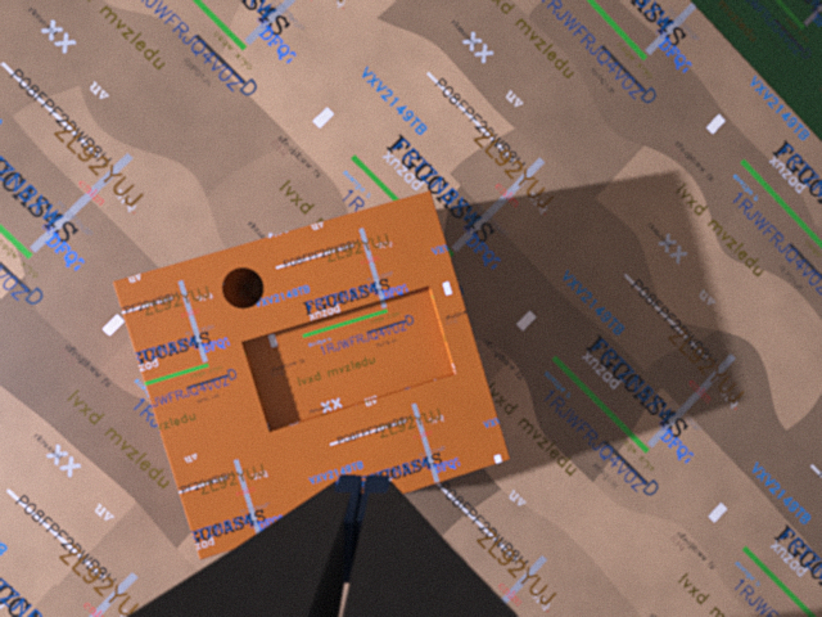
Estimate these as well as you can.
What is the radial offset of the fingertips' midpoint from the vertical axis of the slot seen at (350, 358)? 1.1 inches.
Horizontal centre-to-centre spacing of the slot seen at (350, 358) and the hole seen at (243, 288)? 2.7 inches.
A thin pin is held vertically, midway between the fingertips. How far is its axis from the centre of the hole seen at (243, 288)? 3.6 inches.
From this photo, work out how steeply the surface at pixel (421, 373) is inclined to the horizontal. 1 degree.
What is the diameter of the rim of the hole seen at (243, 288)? 0.9 inches.
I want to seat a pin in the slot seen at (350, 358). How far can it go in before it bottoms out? 0.3 inches.
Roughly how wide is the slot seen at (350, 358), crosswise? 2.0 inches.
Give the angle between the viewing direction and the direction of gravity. 4 degrees.
